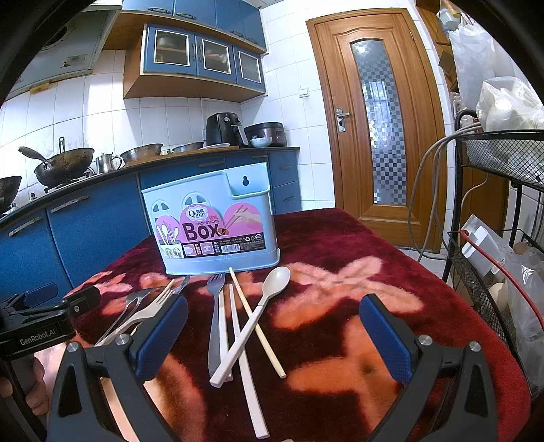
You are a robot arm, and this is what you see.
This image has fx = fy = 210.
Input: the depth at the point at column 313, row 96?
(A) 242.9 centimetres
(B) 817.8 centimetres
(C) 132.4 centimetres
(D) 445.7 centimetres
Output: (C)
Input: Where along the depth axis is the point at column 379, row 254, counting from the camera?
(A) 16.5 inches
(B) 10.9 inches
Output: (B)
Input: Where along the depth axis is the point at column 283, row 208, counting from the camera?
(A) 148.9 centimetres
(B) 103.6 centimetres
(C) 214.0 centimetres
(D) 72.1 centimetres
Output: (A)
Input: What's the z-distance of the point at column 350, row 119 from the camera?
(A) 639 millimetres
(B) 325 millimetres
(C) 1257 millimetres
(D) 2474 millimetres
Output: (C)
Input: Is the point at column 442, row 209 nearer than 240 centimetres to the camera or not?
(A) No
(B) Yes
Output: (B)
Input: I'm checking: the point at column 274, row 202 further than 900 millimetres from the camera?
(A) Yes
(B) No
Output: (A)
